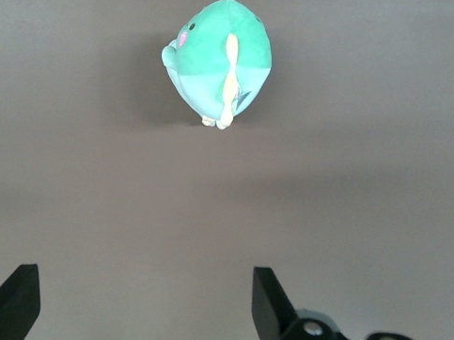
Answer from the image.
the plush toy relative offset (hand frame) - Right 6 cm, then up 12 cm, then forward 21 cm.
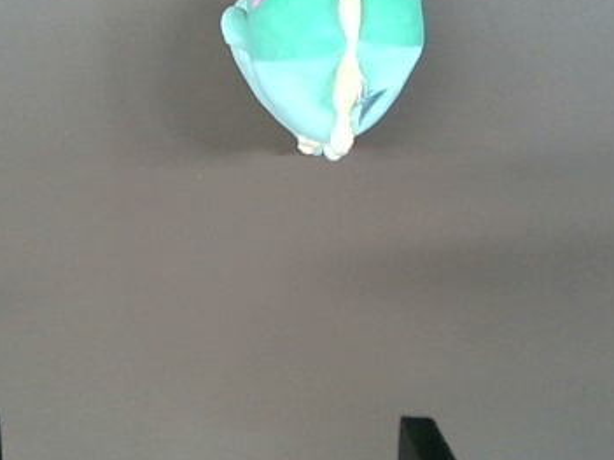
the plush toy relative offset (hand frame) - Right 5 cm, then up 12 cm, then forward 21 cm.
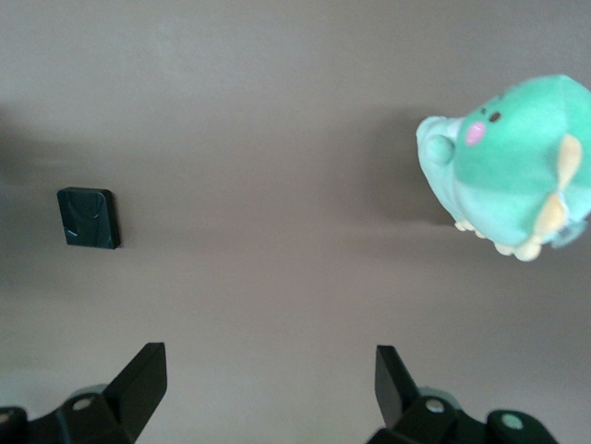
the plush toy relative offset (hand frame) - Right 16 cm, then up 9 cm, then forward 9 cm.
